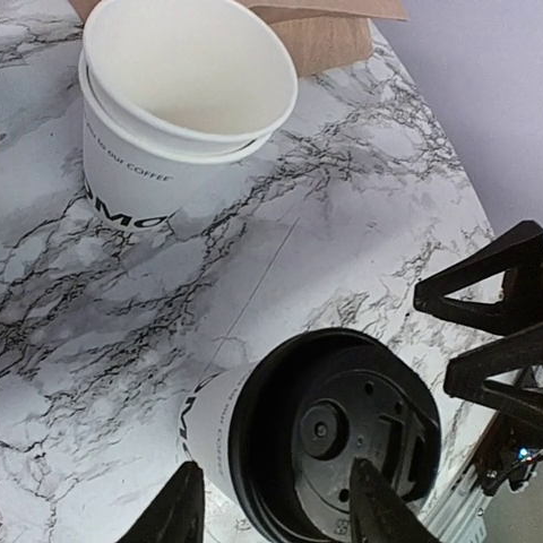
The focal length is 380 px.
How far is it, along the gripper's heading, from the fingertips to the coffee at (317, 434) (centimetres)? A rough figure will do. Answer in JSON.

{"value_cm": 2}

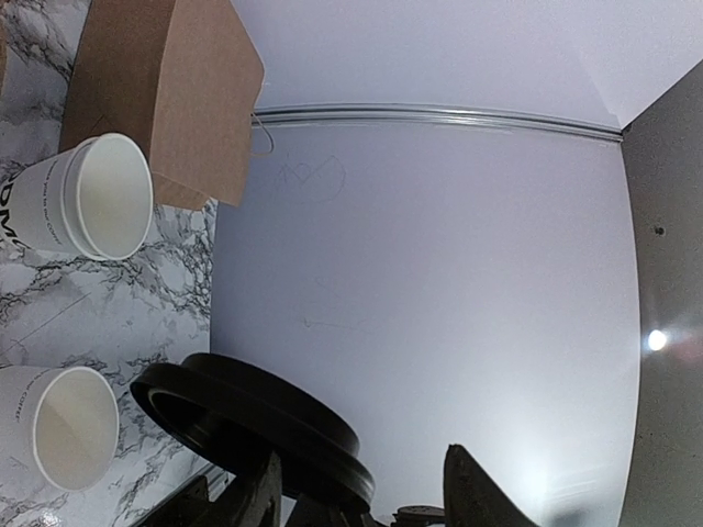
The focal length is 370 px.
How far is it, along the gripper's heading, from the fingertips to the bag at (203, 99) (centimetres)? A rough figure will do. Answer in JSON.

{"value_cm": 36}

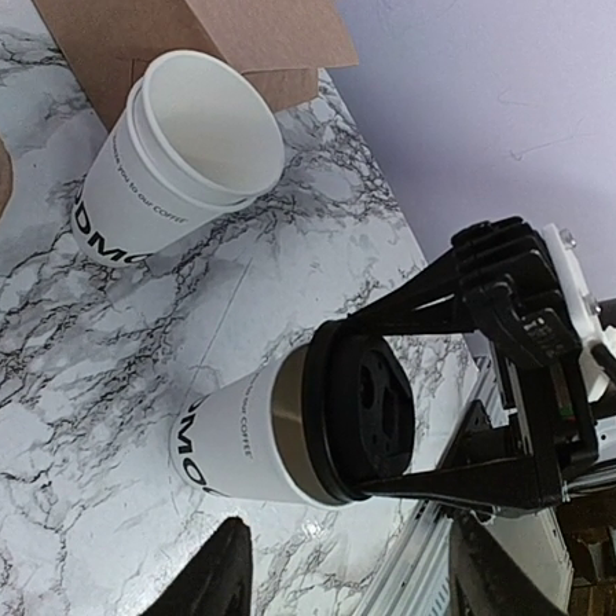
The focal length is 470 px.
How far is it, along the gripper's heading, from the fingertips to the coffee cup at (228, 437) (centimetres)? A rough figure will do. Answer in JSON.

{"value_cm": 11}

